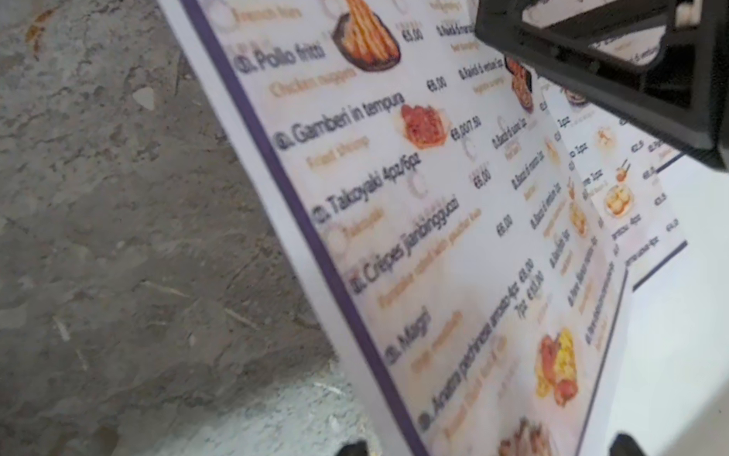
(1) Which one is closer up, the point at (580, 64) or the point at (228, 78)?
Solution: The point at (228, 78).
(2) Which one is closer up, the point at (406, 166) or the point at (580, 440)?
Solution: The point at (406, 166).
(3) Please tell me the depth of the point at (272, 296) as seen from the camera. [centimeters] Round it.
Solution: Approx. 17 centimetres.
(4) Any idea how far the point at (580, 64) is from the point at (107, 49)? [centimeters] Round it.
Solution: Approx. 13 centimetres.
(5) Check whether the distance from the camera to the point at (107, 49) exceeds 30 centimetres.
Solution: Nope.
